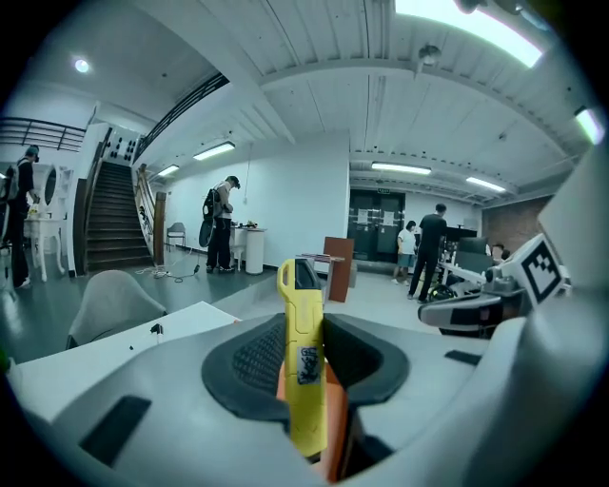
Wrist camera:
the point at (200, 280) camera range = 1.8 metres.
camera distance the point at (372, 242) minus the point at (281, 239) = 1.9 metres.
depth at the point at (435, 216) = 2.0 metres.
the point at (427, 196) distance from viewpoint = 3.8 metres.
